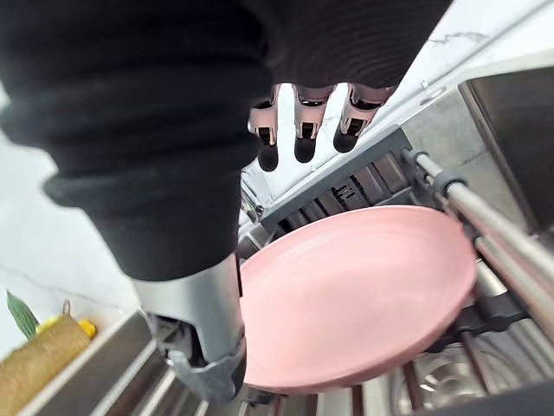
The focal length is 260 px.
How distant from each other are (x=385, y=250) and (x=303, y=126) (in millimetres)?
130

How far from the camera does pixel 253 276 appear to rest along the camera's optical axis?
277 mm

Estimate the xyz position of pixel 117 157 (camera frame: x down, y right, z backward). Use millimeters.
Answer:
(-11, -27, -46)

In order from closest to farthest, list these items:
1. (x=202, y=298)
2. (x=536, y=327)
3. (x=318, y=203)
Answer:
1. (x=202, y=298)
2. (x=536, y=327)
3. (x=318, y=203)

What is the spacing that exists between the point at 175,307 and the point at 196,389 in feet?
0.09

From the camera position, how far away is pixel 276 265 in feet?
0.91

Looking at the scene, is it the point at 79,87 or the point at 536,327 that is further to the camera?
the point at 536,327

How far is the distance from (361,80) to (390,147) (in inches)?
10.30

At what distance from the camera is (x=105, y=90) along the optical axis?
0.04 meters

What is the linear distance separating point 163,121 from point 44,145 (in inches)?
0.85

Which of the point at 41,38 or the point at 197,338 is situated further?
the point at 197,338

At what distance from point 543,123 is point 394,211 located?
123mm

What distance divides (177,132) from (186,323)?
1.81 inches

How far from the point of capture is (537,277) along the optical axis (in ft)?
0.32

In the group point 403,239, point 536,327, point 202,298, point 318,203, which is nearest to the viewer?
point 202,298

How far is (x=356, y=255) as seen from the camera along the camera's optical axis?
0.23 metres

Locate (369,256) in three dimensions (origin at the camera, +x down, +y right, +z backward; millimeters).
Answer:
(33, 85, -221)

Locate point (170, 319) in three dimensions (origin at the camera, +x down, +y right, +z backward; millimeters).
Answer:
(25, -24, -64)

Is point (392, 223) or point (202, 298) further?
point (392, 223)

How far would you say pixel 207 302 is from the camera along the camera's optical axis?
63 mm

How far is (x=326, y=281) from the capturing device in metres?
0.23

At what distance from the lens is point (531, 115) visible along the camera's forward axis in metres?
0.20

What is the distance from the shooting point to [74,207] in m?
0.05
